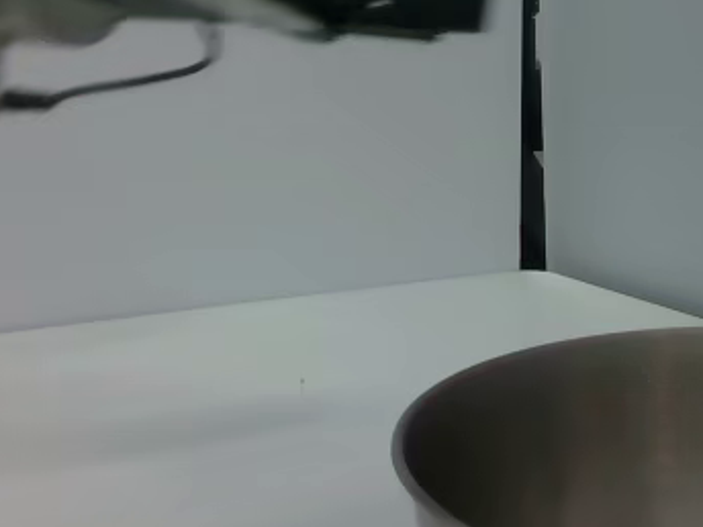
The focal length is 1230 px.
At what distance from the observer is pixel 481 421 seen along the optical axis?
371 millimetres

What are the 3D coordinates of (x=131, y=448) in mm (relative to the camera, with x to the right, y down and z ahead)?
(-103, 87, 610)

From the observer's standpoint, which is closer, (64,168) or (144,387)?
(144,387)

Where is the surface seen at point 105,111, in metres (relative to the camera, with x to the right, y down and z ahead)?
(-0.166, -0.104, 0.857)

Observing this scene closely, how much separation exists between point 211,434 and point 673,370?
0.931 feet

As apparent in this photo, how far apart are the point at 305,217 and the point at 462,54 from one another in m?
0.178

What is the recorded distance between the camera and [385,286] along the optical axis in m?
0.975

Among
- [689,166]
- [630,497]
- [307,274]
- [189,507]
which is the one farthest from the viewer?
[307,274]

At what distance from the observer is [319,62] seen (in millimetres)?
910

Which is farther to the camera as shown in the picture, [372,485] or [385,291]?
[385,291]

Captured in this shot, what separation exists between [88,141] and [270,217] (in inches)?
5.62

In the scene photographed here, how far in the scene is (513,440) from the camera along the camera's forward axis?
1.242 feet

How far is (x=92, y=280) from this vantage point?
0.880m

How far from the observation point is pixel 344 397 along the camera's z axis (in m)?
0.681

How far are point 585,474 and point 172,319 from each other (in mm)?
538

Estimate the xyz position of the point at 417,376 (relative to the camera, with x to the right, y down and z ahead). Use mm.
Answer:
(38, 66, 719)

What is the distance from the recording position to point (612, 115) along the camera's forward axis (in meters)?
0.909

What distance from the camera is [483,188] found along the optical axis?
0.990 m

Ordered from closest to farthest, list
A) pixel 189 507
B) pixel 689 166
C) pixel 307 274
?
pixel 189 507, pixel 689 166, pixel 307 274

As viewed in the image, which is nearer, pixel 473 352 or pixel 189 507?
pixel 189 507

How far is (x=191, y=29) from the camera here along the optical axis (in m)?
0.866

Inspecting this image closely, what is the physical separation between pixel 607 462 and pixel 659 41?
20.19 inches

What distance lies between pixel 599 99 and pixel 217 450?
458 mm
